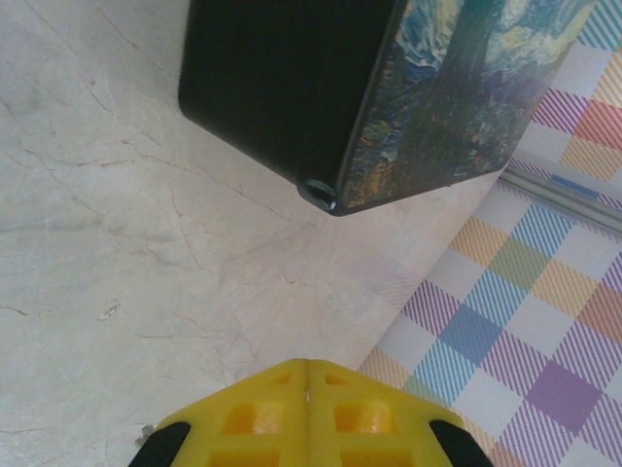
(1) Tell me the distance from the viewpoint to the spot at (95, 335). Measure in inches. Round it.
Solution: 7
(2) Tell me the distance from the viewpoint to the spot at (216, 26). Measure in inches. Round it.
Solution: 5
(3) Tell me the distance from the viewpoint to the spot at (48, 23). Measure in inches. Round it.
Solution: 4
(4) Tell me the distance from the viewpoint to the spot at (468, 327). Measure in inches. Round it.
Solution: 29
(5) Tell me the distance from the viewpoint to the spot at (377, 352). Measure in inches. Round it.
Solution: 31
